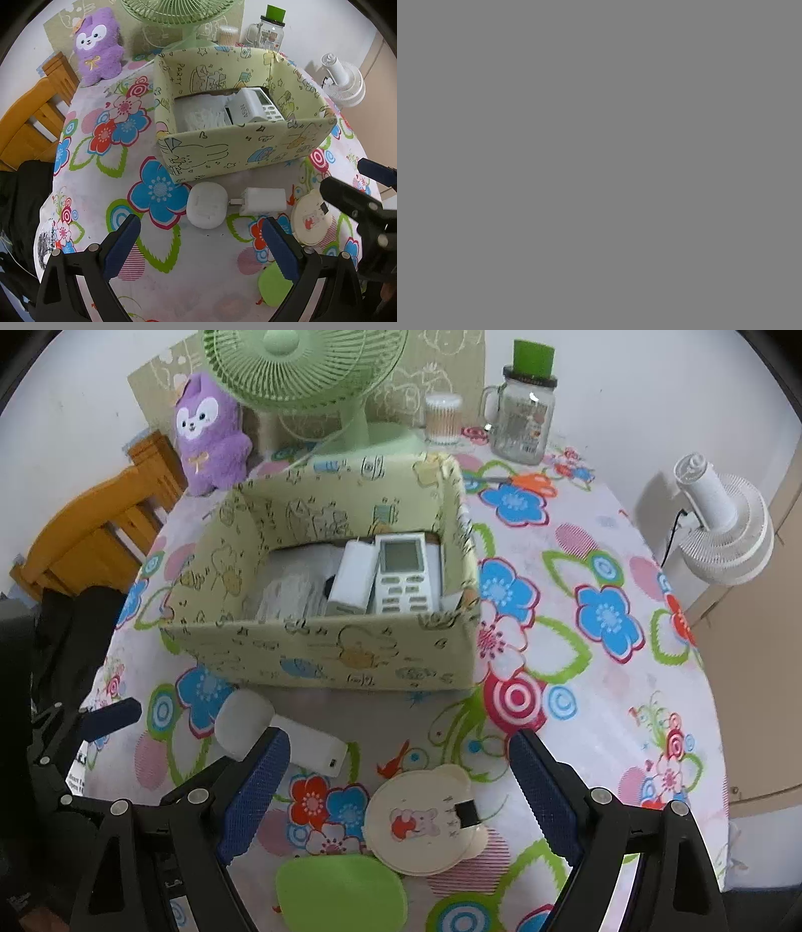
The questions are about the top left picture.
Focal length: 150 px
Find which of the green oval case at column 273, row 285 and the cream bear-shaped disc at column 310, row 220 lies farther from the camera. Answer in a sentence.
The cream bear-shaped disc is further away.

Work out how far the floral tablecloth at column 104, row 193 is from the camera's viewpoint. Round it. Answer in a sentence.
It's 18 cm away.

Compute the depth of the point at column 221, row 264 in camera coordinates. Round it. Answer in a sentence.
The point at column 221, row 264 sits about 15 cm away.

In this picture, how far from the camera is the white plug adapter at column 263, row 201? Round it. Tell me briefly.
Estimated at 15 cm.

